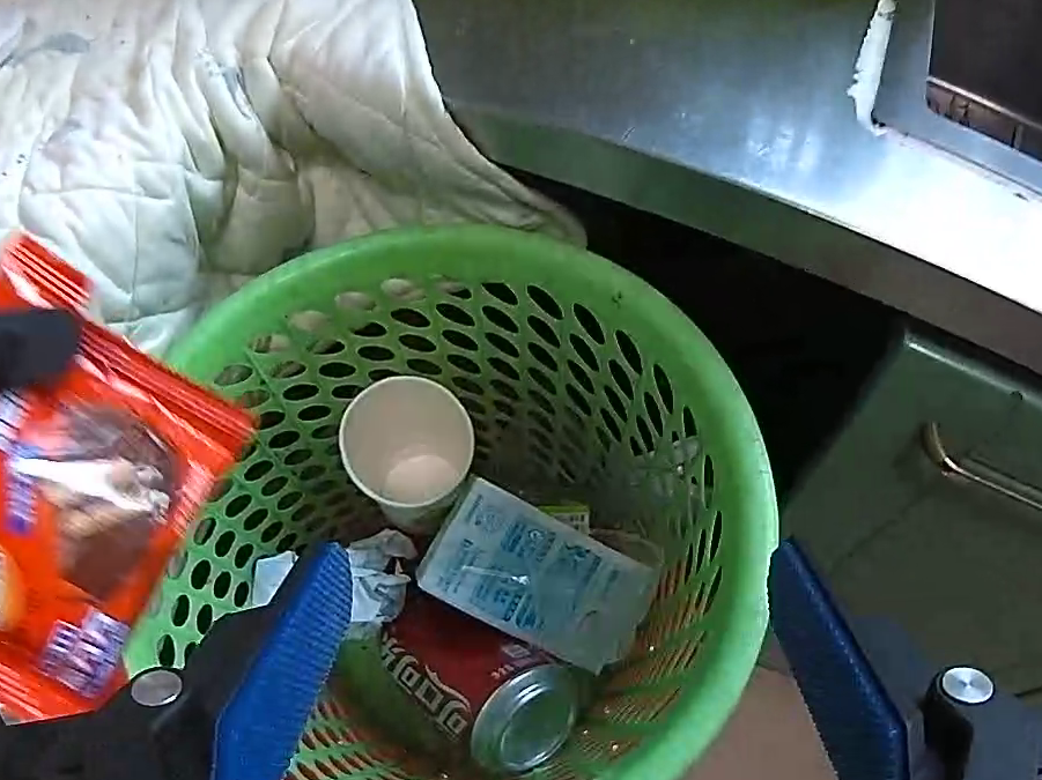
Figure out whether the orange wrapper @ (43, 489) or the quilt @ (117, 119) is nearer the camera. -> It looks like the orange wrapper is nearer.
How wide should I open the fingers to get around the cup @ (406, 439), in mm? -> Something like 71 mm.
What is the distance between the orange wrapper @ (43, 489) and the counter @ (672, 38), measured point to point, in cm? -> Approximately 31 cm.
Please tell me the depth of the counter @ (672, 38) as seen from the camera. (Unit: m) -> 0.31 m.
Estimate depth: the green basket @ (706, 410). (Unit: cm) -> Looks like 28 cm.
